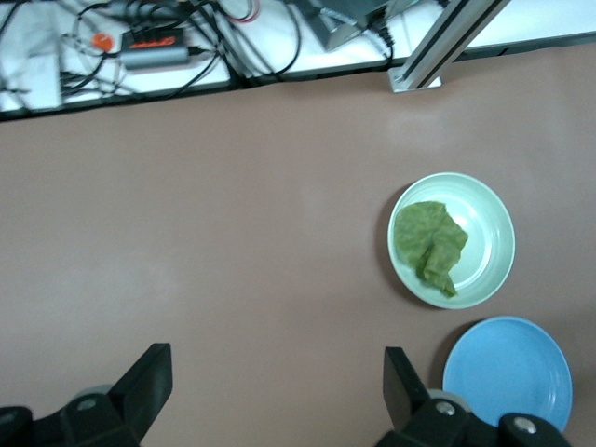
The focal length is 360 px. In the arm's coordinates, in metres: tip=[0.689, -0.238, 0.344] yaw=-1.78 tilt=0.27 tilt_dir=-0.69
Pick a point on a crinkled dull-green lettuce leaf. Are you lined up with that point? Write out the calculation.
Crinkled dull-green lettuce leaf: pixel (431, 241)
Going straight down, the gripper lands at: (264, 309)
Gap right in the picture ≈ 0.245 m
Gap up in the picture ≈ 0.091 m
Picture right, in the arm's axes = (cos(yaw), sin(yaw)) = (cos(-1.78), sin(-1.78)) = (-0.208, -0.978)
Picture up, in the arm's axes = (-sin(yaw), cos(yaw)) = (0.978, -0.208)
Move = gap right × picture right + gap up × picture up = 0.245 × (-0.208, -0.978) + 0.091 × (0.978, -0.208) = (0.038, -0.259) m
New position = tip + move = (0.689, -0.238) + (0.038, -0.259) = (0.727, -0.497) m
Length of the move = √(0.038² + (-0.259)²) = 0.262 m
Lined up (within 0.02 m)? 0.262 ≥ 0.02, so no
